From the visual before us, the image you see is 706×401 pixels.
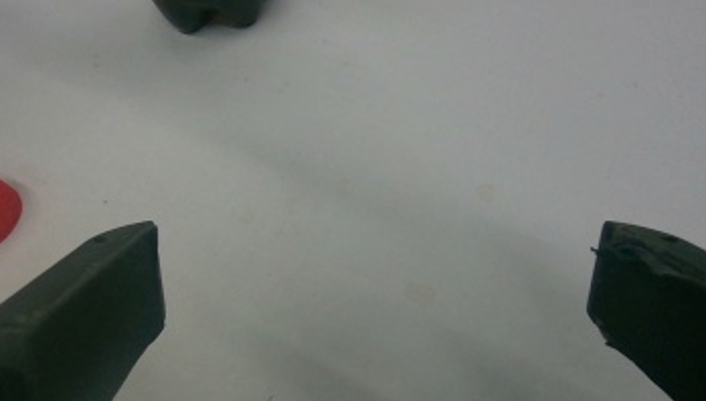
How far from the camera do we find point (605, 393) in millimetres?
108

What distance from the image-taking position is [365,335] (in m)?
0.117

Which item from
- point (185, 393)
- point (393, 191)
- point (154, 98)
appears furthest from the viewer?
point (154, 98)

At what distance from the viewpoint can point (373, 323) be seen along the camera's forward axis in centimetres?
11.9

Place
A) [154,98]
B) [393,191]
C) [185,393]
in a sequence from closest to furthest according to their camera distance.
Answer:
[185,393], [393,191], [154,98]

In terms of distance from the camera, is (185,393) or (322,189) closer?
(185,393)

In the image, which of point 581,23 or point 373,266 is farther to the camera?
point 581,23

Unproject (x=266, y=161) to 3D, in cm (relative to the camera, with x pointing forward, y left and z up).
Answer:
(15.0, 3.0, 1.4)

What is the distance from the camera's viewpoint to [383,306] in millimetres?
121

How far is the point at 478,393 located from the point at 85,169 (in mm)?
145

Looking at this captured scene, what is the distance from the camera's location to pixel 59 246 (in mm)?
134

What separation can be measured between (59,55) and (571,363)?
0.734 ft

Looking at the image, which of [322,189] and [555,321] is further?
[322,189]

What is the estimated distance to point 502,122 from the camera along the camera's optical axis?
0.513 feet

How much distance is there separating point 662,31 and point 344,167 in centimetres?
14.0

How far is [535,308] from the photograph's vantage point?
12.0 centimetres

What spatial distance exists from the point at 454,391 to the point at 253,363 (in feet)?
0.170

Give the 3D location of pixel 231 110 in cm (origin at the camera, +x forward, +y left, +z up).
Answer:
(16.4, 4.6, 3.4)

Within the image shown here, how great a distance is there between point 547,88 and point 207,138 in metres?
0.126

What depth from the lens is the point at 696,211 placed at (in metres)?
0.135

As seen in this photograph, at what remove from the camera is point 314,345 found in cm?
11.6

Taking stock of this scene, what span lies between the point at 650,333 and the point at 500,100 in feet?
0.344

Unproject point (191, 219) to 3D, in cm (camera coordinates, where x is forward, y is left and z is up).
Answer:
(13.8, 5.2, -0.6)
